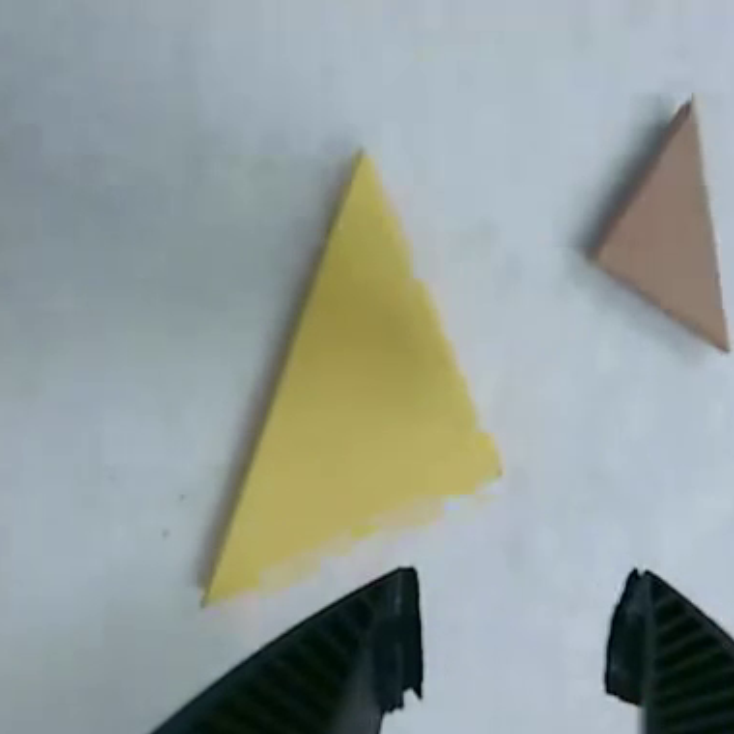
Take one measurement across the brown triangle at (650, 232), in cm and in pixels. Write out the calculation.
Physical size ≈ 2.3 cm
Opposite edges: (586, 242), (711, 224)
Size in the image = √((711 - 586)² + (242 - 224)²) = 126 px
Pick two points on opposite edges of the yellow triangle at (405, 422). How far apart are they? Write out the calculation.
Physical size ≈ 4.5 cm
Opposite edges: (277, 376), (499, 457)
Size in the image = √((499 - 277)² + (457 - 376)²) = 236 px
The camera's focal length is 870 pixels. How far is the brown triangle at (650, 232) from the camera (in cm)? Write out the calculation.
Distance = focal length × physical size / size in the image = 870 × 2.3 / 126 = 15.9 cm
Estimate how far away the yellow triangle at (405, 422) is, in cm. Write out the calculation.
Distance = focal length × physical size / size in the image = 870 × 4.5 / 236 = 16.6 cm
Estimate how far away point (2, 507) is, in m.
0.175
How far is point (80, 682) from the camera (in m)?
0.185
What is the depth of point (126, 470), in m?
0.174
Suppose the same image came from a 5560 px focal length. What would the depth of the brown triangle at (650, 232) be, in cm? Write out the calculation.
Distance = focal length × physical size / size in the image = 5560 × 2.3 / 126 = 101.5 cm
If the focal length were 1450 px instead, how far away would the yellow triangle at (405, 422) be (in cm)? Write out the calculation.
Distance = focal length × physical size / size in the image = 1450 × 4.5 / 236 = 27.6 cm
